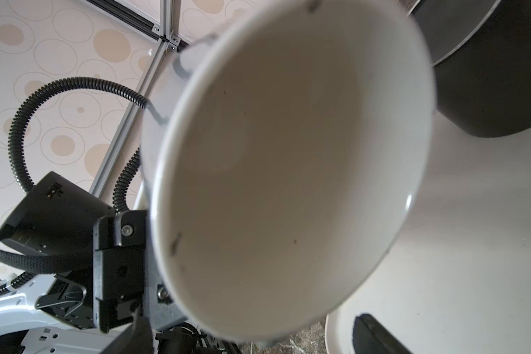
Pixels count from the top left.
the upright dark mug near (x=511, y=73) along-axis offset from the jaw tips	0.102 metres
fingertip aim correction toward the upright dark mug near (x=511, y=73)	right by 0.164 metres, up by 0.083 metres
